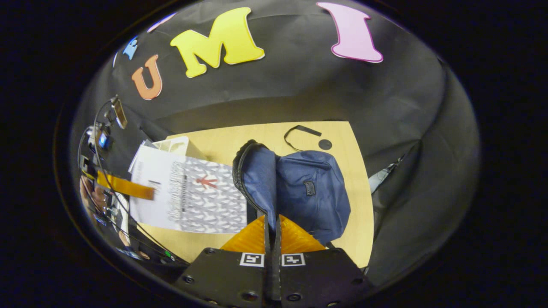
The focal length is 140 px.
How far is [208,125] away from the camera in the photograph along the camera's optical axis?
659mm

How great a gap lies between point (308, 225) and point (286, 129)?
44.0 centimetres

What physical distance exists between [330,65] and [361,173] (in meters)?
0.429

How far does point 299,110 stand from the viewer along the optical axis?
0.532 m

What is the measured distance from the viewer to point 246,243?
85 mm

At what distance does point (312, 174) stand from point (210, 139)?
522 millimetres

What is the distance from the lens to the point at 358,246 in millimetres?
282

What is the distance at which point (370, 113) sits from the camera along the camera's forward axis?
0.456 meters

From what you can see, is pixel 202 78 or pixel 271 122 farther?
pixel 271 122

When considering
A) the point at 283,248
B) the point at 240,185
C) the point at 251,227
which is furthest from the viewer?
the point at 240,185

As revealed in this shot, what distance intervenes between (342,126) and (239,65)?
0.505m

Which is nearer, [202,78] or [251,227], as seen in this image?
[251,227]

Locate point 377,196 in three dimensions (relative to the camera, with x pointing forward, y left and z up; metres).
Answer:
(0.835, -0.810, -0.343)

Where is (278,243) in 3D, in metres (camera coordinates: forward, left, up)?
(0.087, -0.003, -0.074)

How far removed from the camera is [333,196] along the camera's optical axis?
0.363 meters

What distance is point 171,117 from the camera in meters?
0.584

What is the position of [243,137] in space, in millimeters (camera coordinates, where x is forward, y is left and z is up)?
(607, 140, 106)

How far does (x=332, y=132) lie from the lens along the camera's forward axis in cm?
54.4

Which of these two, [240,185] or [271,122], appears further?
[271,122]

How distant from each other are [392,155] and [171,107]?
1312 mm

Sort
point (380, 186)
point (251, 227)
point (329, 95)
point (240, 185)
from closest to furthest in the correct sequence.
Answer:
point (251, 227), point (240, 185), point (329, 95), point (380, 186)

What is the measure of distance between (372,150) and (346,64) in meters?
0.562

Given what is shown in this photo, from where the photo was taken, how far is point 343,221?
1.029 ft
